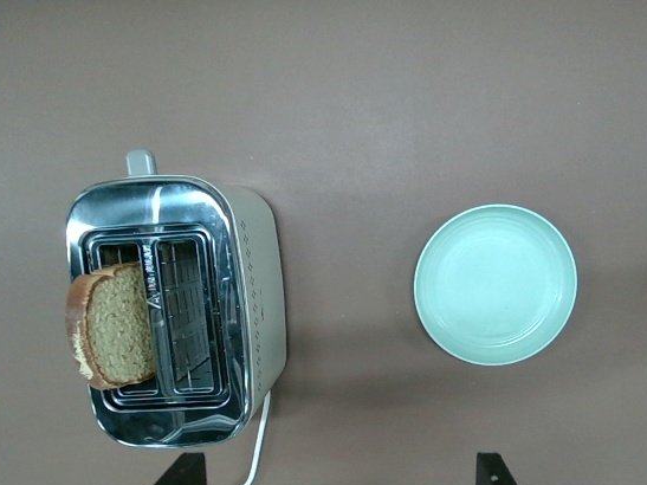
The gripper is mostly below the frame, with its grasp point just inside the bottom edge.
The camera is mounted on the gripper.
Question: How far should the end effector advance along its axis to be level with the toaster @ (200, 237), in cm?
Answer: Looks like 24 centimeters.

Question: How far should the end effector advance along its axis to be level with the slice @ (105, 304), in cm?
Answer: Looks like 22 centimeters.

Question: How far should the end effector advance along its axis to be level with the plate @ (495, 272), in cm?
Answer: Looks like 42 centimeters.

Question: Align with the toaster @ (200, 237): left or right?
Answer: That's left.

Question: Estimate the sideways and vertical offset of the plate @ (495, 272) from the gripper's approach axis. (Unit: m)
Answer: The sideways and vertical offset from the gripper's axis to the plate @ (495, 272) is 0.16 meters right and 0.05 meters up.

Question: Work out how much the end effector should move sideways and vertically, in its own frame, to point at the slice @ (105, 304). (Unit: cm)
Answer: The gripper should go 21 centimeters left and 3 centimeters up.

